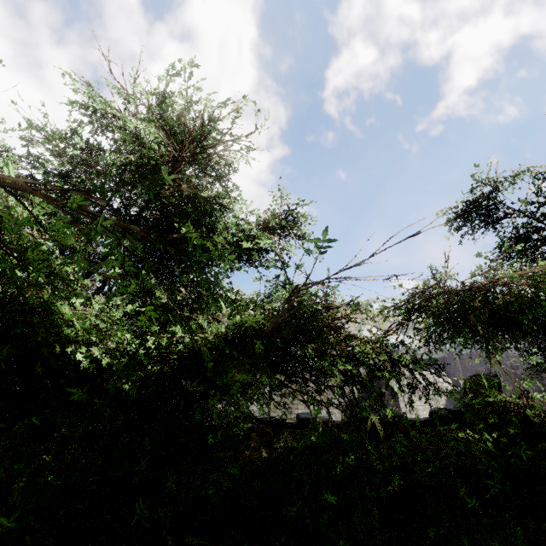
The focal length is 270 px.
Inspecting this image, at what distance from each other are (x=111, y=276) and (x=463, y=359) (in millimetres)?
43739

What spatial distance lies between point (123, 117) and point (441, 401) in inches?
1350

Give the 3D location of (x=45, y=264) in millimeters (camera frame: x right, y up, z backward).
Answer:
(-870, 34, -1045)

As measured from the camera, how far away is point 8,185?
4.17 feet

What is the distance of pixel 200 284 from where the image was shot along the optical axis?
1383mm

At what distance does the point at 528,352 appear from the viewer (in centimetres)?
572

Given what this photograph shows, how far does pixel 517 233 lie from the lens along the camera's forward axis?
5906 millimetres

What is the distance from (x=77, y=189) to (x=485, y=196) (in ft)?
25.9

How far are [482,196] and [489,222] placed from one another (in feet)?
2.04

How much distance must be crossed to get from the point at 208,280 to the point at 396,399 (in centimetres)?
2651

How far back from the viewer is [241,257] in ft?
22.1

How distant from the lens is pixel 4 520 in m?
1.64

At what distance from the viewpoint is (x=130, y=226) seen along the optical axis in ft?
4.42

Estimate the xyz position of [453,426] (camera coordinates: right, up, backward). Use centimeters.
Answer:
(235, -199, -355)

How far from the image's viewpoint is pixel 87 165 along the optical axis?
3695mm

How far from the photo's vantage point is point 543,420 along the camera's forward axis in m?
3.23

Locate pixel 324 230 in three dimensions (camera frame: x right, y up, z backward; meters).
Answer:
(0.36, 0.30, -1.93)
